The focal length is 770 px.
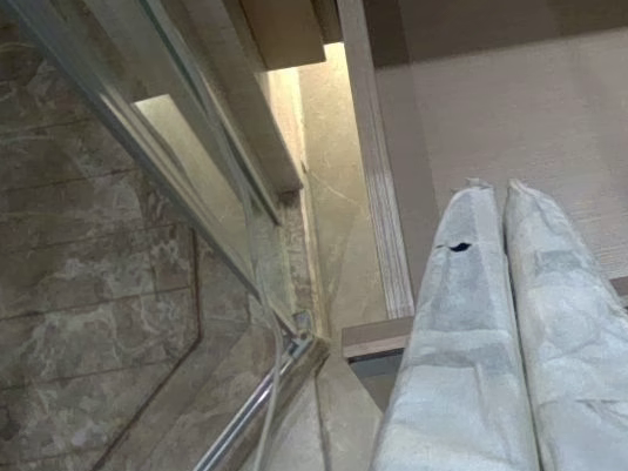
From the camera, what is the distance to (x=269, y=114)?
0.72 m

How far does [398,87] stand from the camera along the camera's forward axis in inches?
25.35

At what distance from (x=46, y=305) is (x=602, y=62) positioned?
0.62m

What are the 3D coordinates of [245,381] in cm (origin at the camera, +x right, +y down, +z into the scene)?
(-7.0, 15.0, 80.6)

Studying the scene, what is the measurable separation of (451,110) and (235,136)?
192 millimetres

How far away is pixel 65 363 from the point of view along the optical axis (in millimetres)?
838

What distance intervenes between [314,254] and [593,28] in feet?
1.27

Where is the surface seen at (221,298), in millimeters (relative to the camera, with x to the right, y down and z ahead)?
(-101, 69, 860)

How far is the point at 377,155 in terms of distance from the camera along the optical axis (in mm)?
488

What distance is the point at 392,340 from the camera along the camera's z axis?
36.1cm

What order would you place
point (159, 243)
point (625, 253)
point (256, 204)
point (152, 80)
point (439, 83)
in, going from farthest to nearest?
point (159, 243) → point (256, 204) → point (439, 83) → point (625, 253) → point (152, 80)

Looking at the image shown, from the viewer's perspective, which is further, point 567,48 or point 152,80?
point 567,48

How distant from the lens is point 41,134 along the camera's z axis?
38.07 inches

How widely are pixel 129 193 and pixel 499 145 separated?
0.48 meters

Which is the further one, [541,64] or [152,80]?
[541,64]

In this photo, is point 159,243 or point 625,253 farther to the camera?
point 159,243

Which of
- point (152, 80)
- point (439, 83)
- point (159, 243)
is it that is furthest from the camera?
point (159, 243)

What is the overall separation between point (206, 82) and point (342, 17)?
0.13 metres

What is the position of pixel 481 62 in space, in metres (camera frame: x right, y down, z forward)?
(0.142, -0.148, 0.644)

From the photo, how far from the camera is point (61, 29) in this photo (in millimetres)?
346

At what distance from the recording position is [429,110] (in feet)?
2.09

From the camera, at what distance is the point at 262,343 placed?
32.39 inches

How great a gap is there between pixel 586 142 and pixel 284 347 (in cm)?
36.9
